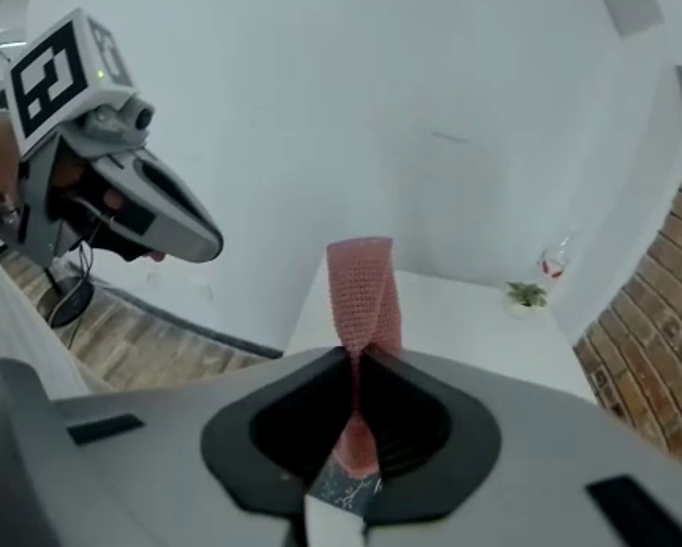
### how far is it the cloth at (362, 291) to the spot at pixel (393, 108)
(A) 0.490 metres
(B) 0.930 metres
(A) 0.490 metres

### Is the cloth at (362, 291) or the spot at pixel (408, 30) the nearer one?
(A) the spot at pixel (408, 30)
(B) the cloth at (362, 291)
(B) the cloth at (362, 291)

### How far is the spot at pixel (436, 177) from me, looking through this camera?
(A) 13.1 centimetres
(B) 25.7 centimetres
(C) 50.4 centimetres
(C) 50.4 centimetres

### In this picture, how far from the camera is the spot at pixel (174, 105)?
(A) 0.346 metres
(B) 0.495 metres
(B) 0.495 metres

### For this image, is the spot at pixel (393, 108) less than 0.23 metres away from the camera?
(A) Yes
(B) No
(B) No

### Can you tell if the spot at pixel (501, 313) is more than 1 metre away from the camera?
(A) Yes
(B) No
(B) No

